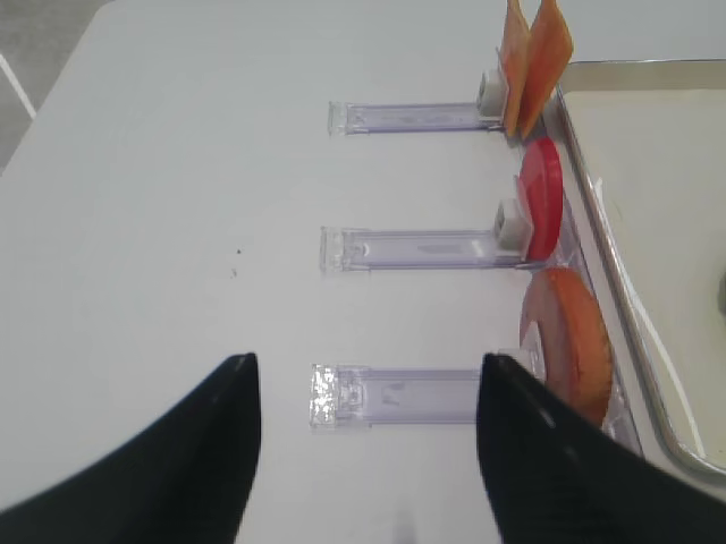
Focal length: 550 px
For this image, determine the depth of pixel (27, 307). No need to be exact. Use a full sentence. The depth of pixel (27, 307) is 0.39 metres.
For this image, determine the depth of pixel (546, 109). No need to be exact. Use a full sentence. The depth of pixel (546, 109) is 0.49 metres.
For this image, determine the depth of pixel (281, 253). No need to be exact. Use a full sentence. The depth of pixel (281, 253) is 0.41 metres.
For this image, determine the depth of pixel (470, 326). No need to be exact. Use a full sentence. The depth of pixel (470, 326) is 0.37 metres.
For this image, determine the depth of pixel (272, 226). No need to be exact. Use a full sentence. The depth of pixel (272, 226) is 0.43 metres.
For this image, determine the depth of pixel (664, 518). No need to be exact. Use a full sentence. The depth of pixel (664, 518) is 0.06 metres.
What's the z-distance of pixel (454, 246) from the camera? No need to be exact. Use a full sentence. Pixel (454, 246) has a depth from the camera of 0.41 metres.
